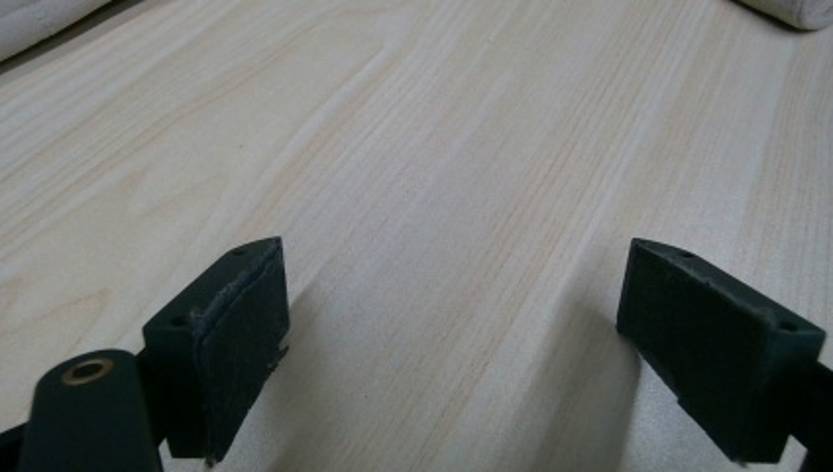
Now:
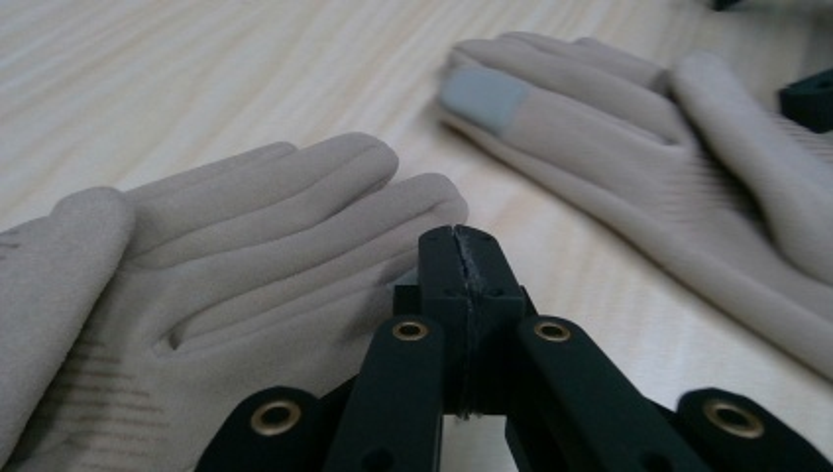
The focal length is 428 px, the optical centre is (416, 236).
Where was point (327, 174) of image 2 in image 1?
out of view
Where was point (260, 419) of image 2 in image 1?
on the gripper
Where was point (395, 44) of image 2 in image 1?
out of view
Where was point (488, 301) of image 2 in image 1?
on the gripper
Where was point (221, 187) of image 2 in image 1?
out of view
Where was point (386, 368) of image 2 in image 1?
on the gripper
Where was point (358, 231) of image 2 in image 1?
out of view
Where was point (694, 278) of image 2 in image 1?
out of view
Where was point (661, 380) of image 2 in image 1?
out of view
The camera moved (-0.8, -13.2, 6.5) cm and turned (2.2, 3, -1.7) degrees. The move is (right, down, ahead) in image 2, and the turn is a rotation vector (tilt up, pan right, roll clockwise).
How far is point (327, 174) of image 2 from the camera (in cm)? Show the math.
In image 1: out of view, so can't triangulate
Depth by eye: about 12.2 cm
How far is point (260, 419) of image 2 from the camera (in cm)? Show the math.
In image 1: it moves with the camera, so can't triangulate
Depth by eye: about 5.6 cm
